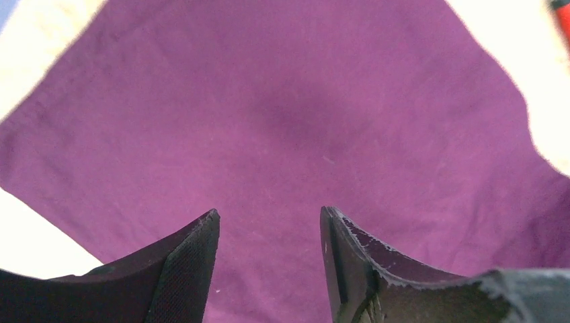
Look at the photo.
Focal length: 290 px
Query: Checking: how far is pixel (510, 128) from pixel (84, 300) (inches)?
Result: About 11.9 in.
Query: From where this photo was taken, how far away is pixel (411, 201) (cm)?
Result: Roughly 23.9 cm.
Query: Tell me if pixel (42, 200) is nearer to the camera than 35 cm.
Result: yes
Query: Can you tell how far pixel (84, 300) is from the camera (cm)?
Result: Roughly 4.5 cm from the viewpoint.
